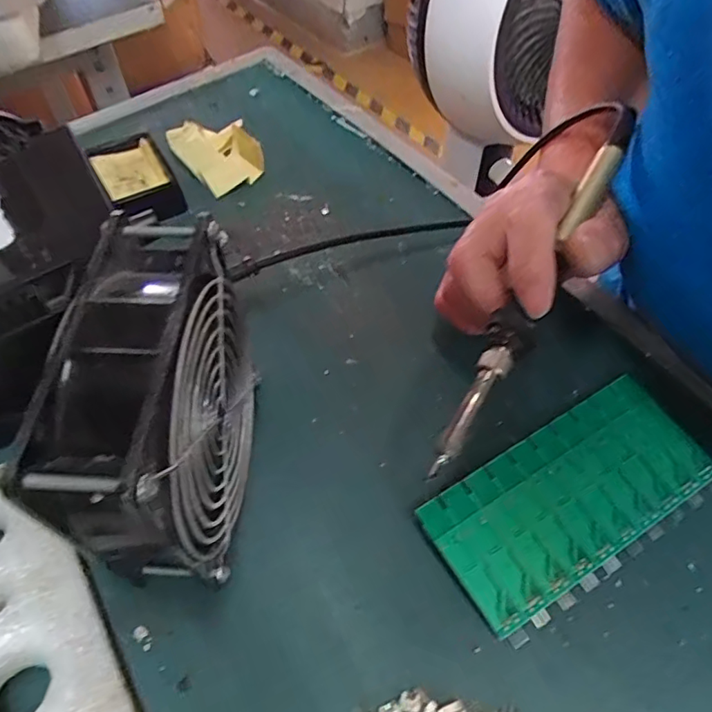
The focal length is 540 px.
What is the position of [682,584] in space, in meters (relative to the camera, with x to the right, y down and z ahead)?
(0.144, 0.102, 0.244)

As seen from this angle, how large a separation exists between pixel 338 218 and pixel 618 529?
26.0cm

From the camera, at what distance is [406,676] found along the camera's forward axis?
0.221 metres

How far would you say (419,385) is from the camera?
30.8 cm

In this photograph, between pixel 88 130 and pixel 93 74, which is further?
pixel 93 74

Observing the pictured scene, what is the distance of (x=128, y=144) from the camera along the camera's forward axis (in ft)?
1.316

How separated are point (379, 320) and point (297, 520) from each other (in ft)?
0.437

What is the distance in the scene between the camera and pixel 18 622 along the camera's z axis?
0.196m

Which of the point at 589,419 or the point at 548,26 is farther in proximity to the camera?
the point at 548,26

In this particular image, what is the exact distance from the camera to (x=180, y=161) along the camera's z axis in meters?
0.407

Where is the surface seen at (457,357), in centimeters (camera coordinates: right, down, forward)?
(5.8, 0.1, 32.0)

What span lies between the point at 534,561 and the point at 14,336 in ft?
0.832

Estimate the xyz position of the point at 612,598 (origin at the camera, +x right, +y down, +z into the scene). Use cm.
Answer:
(11.2, 10.7, 23.9)

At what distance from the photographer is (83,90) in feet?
2.046

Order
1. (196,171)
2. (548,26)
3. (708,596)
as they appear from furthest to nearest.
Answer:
1. (548,26)
2. (196,171)
3. (708,596)

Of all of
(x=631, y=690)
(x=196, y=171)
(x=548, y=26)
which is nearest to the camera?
(x=631, y=690)

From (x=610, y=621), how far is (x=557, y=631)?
0.024 m

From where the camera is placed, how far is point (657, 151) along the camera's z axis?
0.256 meters

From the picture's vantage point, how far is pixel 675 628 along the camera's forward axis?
234mm

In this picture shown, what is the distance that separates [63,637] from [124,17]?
59.8cm

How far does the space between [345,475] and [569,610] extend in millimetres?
116

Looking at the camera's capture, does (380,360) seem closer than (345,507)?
No

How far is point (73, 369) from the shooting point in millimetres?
170
